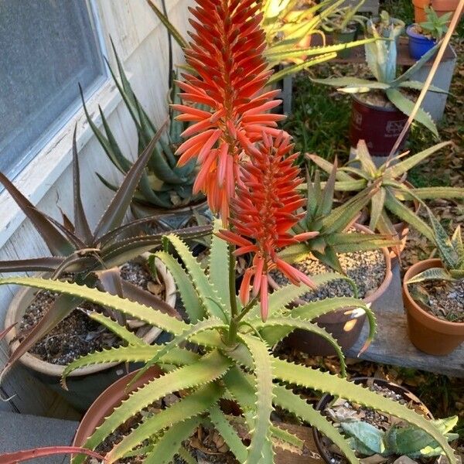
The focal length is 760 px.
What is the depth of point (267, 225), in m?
1.118
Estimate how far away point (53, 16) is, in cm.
174.7
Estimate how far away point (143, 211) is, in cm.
196.0
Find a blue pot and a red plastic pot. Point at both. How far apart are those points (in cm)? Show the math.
Blue pot: pixel (418, 43), depth ≈ 262.5 cm
Red plastic pot: pixel (376, 127), depth ≈ 242.7 cm
Offset across the image ≈ 36.7 cm
Depth offset = 262.5 - 242.7 = 19.8 cm
Straight-line distance = √(offset across the image² + depth offset²) = √(36.7² + 19.8²) = 41.7 cm
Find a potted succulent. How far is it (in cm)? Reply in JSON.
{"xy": [337, 258], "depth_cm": 175.0}
